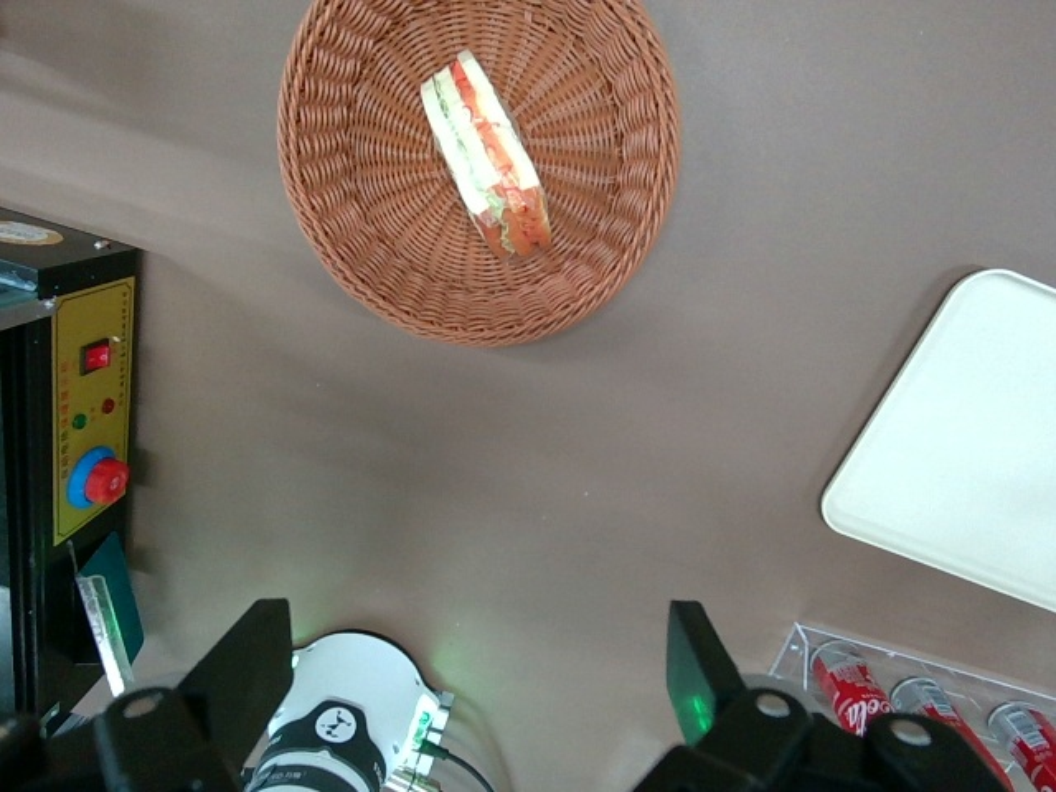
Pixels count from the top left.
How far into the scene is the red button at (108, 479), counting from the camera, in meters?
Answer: 0.574 m
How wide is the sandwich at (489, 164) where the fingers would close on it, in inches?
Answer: 1.9 in
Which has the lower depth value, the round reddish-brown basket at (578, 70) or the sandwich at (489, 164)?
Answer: the sandwich
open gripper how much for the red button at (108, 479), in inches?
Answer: 1.5 in
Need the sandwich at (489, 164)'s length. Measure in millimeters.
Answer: 145 mm
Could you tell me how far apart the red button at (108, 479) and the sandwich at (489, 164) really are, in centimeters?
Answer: 45.1 cm
